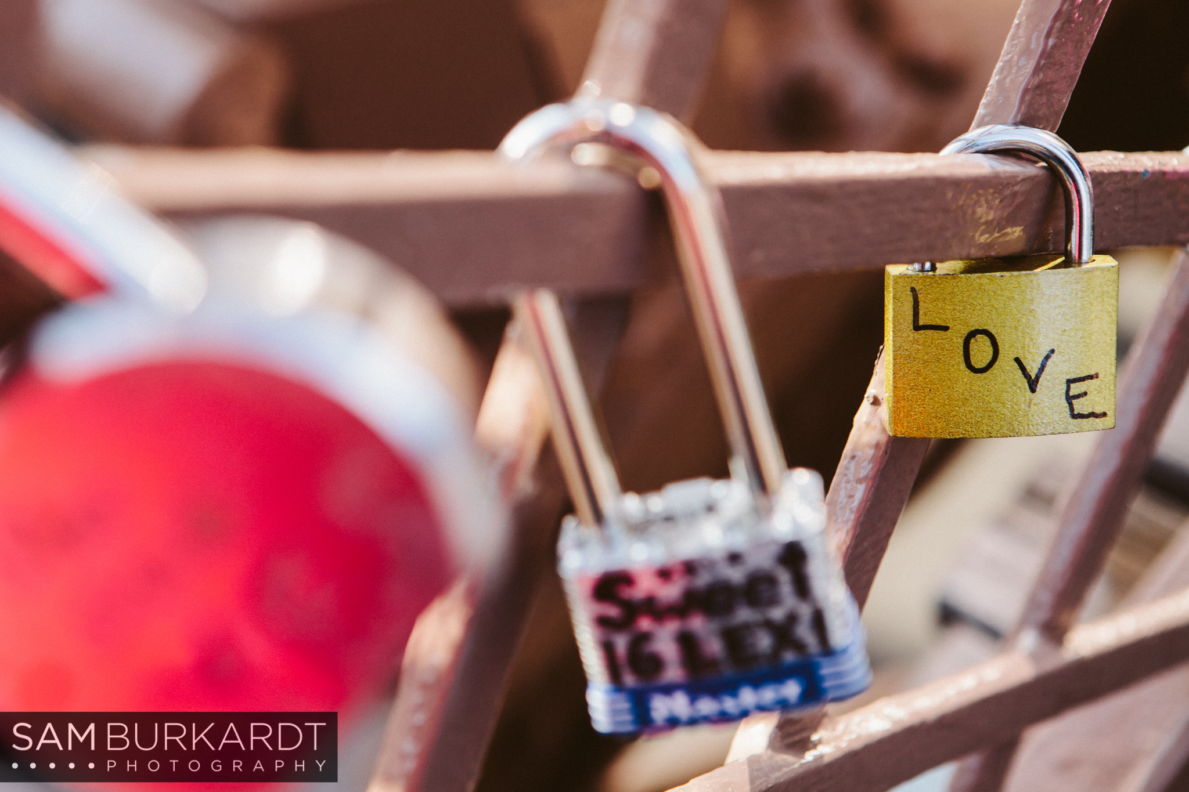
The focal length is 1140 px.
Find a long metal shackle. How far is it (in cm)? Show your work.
Position in the image: (696, 270)
Edges: (585, 98), (774, 494)
Apparent size = sqrt((774 - 585)^2 + (494 - 98)^2) = 439 px
Physical size ≈ 6.0 cm
Depth = focal length * physical size / apparent size = 1140 * 6.0 / 439 = 15.6 cm
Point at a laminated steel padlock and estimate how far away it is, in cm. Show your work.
Position in the image: (687, 542)
Edges: (606, 105), (735, 718)
Apparent size = sqrt((735 - 606)^2 + (718 - 105)^2) = 626 px
Physical size ≈ 8.9 cm
Depth = focal length * physical size / apparent size = 1140 * 8.9 / 626 = 16.2 cm
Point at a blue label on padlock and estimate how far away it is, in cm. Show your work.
Position in the image: (729, 694)
Edges: (591, 715), (869, 672)
Apparent size = sqrt((869 - 591)^2 + (715 - 672)^2) = 281 px
Physical size ≈ 4.2 cm
Depth = focal length * physical size / apparent size = 1140 * 4.2 / 281 = 17.0 cm
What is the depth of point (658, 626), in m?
0.163
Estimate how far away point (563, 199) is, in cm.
15.3
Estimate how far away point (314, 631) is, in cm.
12.1
